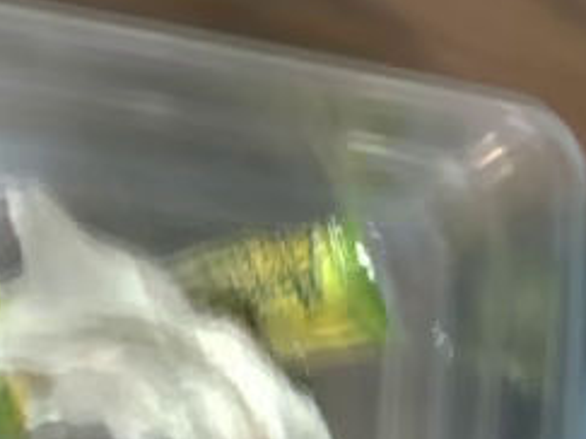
- The spot at <32, 73> to the spot at <39, 268>, how far? I need it in mm. Leave out the unit.
= 91
- What is the Euclidean distance between the spot at <15, 32> and the spot at <394, 162>? I need it in mm. Leave out the unit.
= 147
- How far apart are the spot at <10, 61> and the spot at <92, 150> in real space, point to point? I need it in mm. Leave out the unit.
= 45
